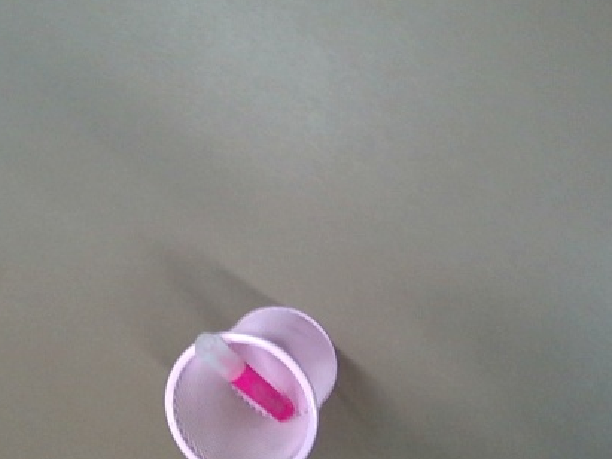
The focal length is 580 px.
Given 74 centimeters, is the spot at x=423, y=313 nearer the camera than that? Yes.
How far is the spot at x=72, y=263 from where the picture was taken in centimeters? Approximately 43.7 centimeters.
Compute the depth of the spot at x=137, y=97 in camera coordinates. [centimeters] Approximately 41.7 centimeters.
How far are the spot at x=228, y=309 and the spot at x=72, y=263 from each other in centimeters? Approximately 13.2 centimeters.
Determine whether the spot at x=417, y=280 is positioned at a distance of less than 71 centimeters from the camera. Yes.
